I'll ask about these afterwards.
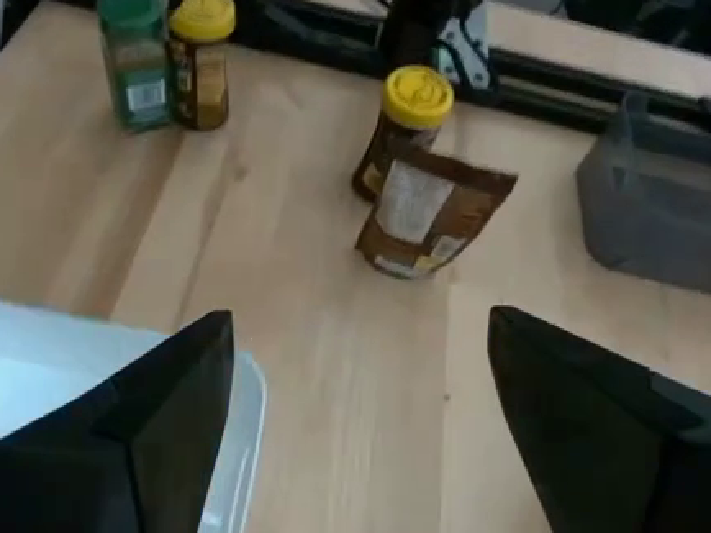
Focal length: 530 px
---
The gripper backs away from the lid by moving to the right.
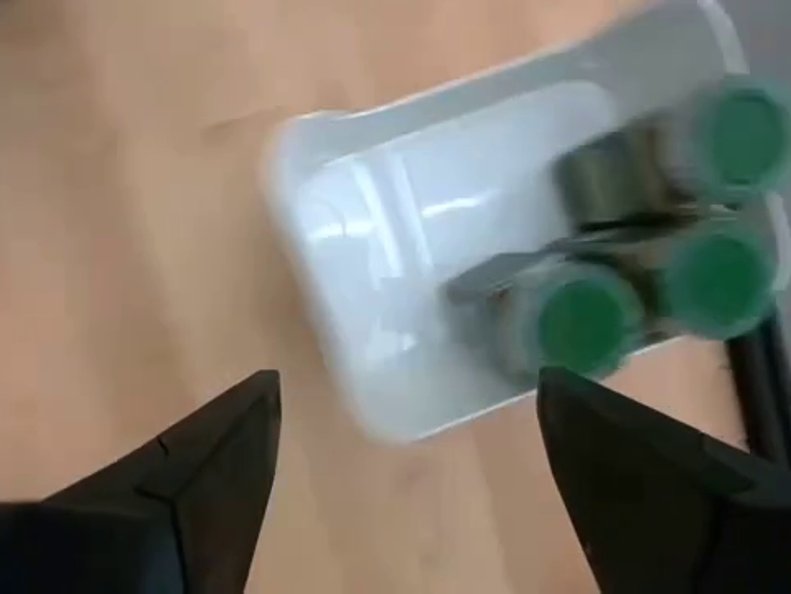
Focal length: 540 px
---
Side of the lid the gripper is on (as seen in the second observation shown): left
